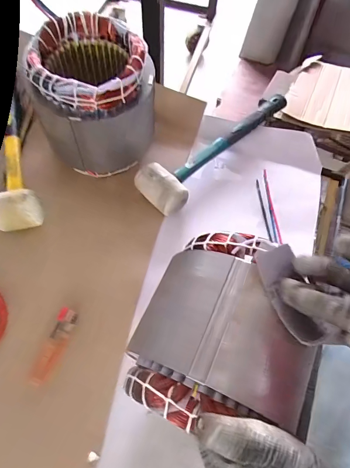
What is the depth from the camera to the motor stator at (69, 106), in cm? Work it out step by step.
Opposite edges: (91, 12), (91, 176)
Physical size across the line of sight ≈ 21.7 cm
Apparent size = 176 - 12 = 164 px
Focal length ≈ 330 px
Distance = focal length · physical size / apparent size = 330 · 21.7 / 164 = 43.7 cm
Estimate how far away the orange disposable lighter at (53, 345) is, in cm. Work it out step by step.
Opposite edges: (72, 309), (35, 384)
Physical size across the line of sight ≈ 9.5 cm
Apparent size = √((72 - 35)² + (384 - 309)²) = 84 px
Distance = focal length · physical size / apparent size = 330 · 9.5 / 84 = 37.3 cm
